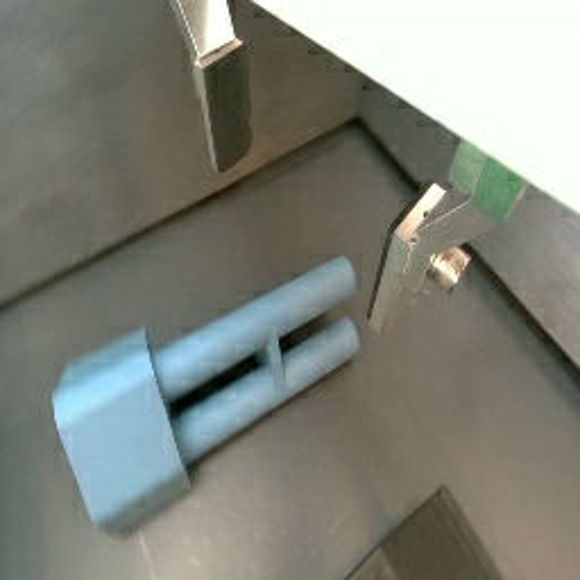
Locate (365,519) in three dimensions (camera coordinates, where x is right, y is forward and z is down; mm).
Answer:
(43, 185, 91)

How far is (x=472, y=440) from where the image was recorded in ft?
0.666

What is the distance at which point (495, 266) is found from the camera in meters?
0.240

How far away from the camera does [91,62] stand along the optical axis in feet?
0.737

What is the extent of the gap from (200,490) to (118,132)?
0.591 ft

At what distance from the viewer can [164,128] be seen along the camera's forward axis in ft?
0.811

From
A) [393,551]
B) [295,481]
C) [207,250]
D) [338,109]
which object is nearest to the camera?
[393,551]

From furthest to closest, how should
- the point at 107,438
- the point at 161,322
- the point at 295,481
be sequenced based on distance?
the point at 161,322 > the point at 295,481 > the point at 107,438

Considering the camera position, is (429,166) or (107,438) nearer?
(107,438)

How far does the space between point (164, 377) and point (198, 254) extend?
0.105 metres

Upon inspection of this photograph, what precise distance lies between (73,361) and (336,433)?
164 mm

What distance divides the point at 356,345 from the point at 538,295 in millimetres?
123

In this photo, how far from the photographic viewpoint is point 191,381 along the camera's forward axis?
167mm

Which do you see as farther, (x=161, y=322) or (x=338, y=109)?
(x=338, y=109)

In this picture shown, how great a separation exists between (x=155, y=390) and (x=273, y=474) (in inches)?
3.01

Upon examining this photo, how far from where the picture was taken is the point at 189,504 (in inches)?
7.32

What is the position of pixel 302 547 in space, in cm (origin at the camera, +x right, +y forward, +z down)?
(1.0, 17.9, 9.8)

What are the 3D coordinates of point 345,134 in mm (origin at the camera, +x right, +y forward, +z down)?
(55, 311, -103)

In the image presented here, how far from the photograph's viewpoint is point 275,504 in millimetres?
187

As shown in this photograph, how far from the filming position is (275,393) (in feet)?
0.631

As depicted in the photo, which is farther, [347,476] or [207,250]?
[207,250]

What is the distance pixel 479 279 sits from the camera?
0.251 metres

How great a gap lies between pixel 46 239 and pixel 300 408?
0.601 ft
